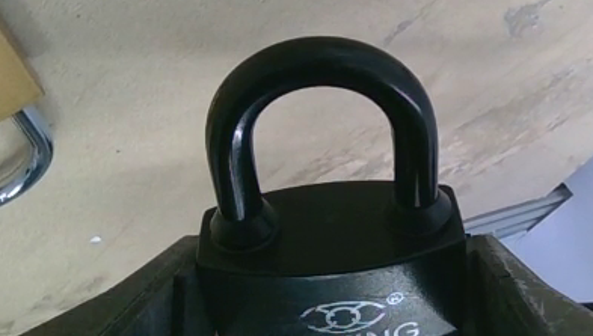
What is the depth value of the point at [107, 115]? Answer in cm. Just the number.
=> 23.2
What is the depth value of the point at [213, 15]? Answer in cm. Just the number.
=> 21.2
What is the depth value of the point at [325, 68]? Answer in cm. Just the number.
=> 10.5
